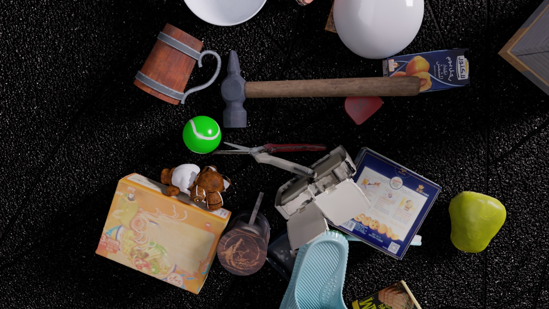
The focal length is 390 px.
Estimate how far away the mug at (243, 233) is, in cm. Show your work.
Edge pixels: (263, 192), (220, 263)
Actual size ≈ 14.3 cm
Size in pixels = √((263 - 220)² + (263 - 192)²) = 83 px
Depth = focal length × actual size / size in pixels = 390 × 14.3 / 83 = 67.2 cm
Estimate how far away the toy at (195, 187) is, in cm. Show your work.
Edge pixels: (163, 169), (226, 191)
Actual size ≈ 11.6 cm
Size in pixels = √((226 - 163)² + (191 - 169)²) = 67 px
Depth = focal length × actual size / size in pixels = 390 × 11.6 / 67 = 67.5 cm
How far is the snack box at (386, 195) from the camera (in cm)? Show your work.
Edge pixels: (353, 161), (433, 204)
Actual size ≈ 15.5 cm
Size in pixels = √((433 - 353)² + (204 - 161)²) = 91 px
Depth = focal length × actual size / size in pixels = 390 × 15.5 / 91 = 66.4 cm
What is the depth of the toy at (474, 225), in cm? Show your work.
Edge pixels: (476, 192), (476, 253)
Actual size ≈ 10.4 cm
Size in pixels = 253 - 192 = 61 px
Depth = focal length × actual size / size in pixels = 390 × 10.4 / 61 = 66.5 cm
